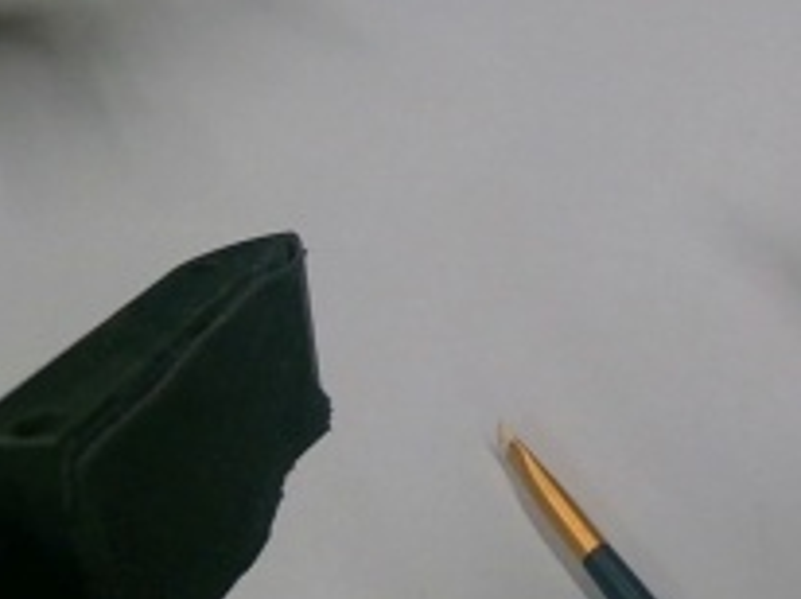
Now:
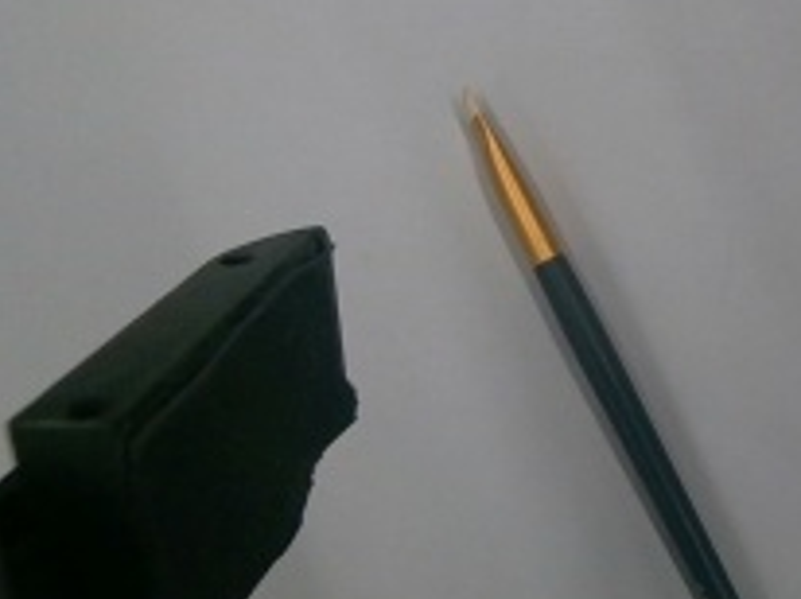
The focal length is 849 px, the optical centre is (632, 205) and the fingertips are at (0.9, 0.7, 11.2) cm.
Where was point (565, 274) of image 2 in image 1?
[612, 558]
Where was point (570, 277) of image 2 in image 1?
[617, 561]
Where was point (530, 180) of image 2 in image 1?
[565, 491]
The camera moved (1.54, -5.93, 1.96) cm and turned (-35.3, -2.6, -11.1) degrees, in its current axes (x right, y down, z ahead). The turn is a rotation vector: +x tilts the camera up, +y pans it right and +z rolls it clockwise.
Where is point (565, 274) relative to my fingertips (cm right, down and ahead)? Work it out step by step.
Same point in image 1: (612, 558)
Lens distortion: small
With the camera's turn undone = (612, 558) rotated by (35.3, 2.6, 11.1) degrees = (638, 10)
Disparity in y = 10 - 274 = -264 px
Pixels from centre = 10 - 205 = -195 px
Depth = (focal length * move down - pixels from centre * move ahead) / disparity = (849 * (-5.93) - (-195) * 1.96) / (-264) = (-5034.57 - (-382.2)) / (-264) = -4652.37 / (-264) = 17.6 cm
Right of the camera = (x - centre x) * depth / focal length = (565 - 632) * 17.6 / 849 = -1.4 cm
Down from the camera = (y - centre y) * depth / focal length = (274 - 205) * 17.6 / 849 = 1.4 cm
Offset = (right, down, depth) - fingertips = (-1.4, 1.4, 17.6) - (0.9, 0.7, 11.2) = (-2.3, 0.7, 6.4) cm
Between the fingers? no
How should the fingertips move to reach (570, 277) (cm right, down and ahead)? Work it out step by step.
Same point in image 1: (617, 561)
Lens distortion: small
With the camera's turn undone = (617, 561) rotated by (35.3, 2.6, 11.1) degrees = (642, 14)
Disparity in y = 14 - 277 = -263 px
Pixels from centre = 14 - 205 = -191 px
Depth = (focal length * move down - pixels from centre * move ahead) / disparity = (849 * (-5.93) - (-191) * 1.96) / (-263) = (-5034.57 - (-374.36)) / (-263) = -4660.21 / (-263) = 17.7 cm
Right of the camera = (x - centre x) * depth / focal length = (570 - 632) * 17.7 / 849 = -1.3 cm
Down from the camera = (y - centre y) * depth / focal length = (277 - 205) * 17.7 / 849 = 1.5 cm
Offset = (right, down, depth) - fingertips = (-1.3, 1.5, 17.7) - (0.9, 0.7, 11.2) = (-2.2, 0.8, 6.5) cm
Between the fingers? no
